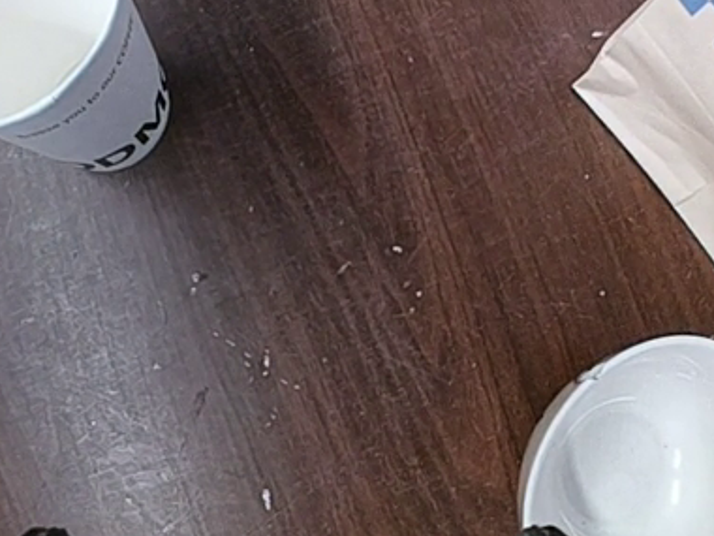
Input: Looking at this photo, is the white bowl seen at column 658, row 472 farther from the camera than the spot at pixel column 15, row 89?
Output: yes
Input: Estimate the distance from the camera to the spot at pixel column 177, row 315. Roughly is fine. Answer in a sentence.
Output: In this image, the depth of the spot at pixel column 177, row 315 is roughly 28 centimeters.
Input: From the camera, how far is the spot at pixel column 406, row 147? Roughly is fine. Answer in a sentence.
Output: The camera sees the spot at pixel column 406, row 147 at a depth of 29 centimeters.
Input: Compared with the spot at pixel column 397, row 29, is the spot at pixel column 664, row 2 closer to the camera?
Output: yes
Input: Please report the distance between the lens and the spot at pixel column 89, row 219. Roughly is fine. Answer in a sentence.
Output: Measured from the camera, the spot at pixel column 89, row 219 is 28 centimeters away.
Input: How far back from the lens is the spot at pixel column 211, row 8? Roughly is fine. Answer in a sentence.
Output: The distance between the lens and the spot at pixel column 211, row 8 is 29 centimeters.
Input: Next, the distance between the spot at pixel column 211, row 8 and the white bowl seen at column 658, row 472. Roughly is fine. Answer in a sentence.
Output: The spot at pixel column 211, row 8 and the white bowl seen at column 658, row 472 are 31 centimeters apart.
